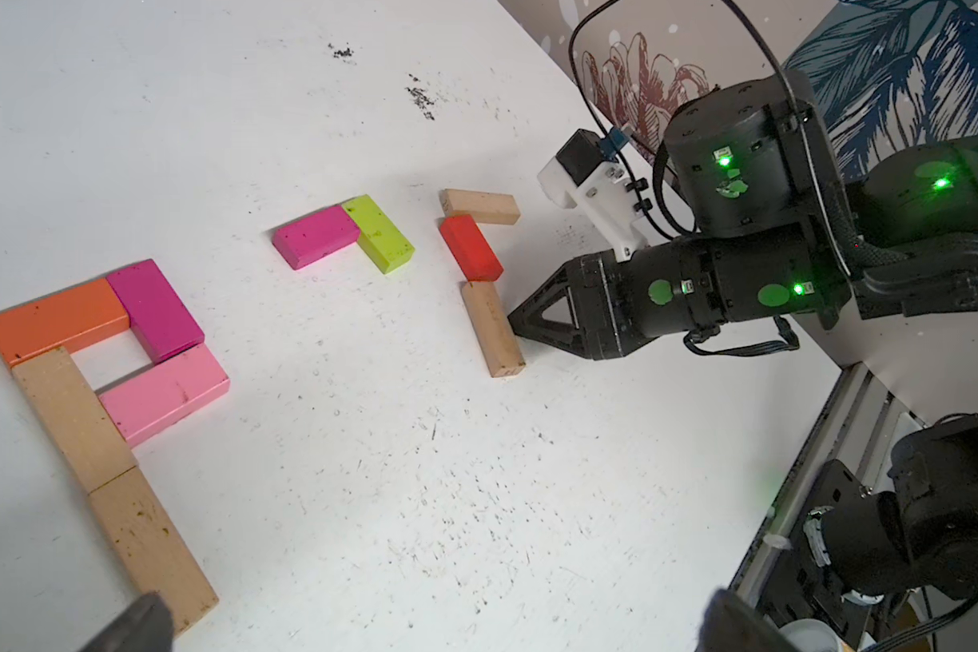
To be level with the orange block at (58,319), the gripper must still advance 19.6 cm.
The remaining forward travel before the fingers are even with the light pink block at (168,392) is 18.1 cm.
Relative to the camera, the darker magenta block at (156,307) sits at a depth of 31.7 cm.
Lining my fingers up with the darker magenta block at (156,307) takes a sideways move of 16.3 cm to the left.
Compared with the jaws, the light pink block at (168,392) is off to the left.
The side offset from the fingertips to the orange block at (58,319) works out to 20.3 cm to the left.
